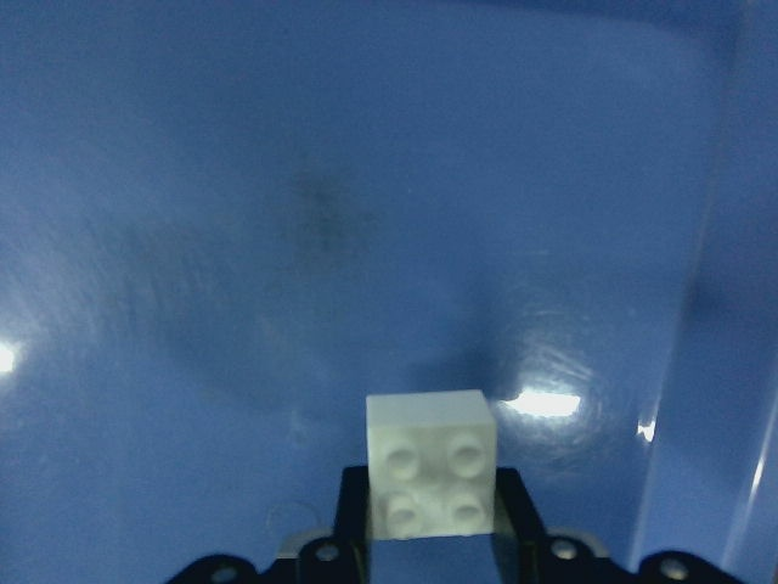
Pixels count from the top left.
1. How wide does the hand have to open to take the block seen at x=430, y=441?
Maybe 3.3 cm.
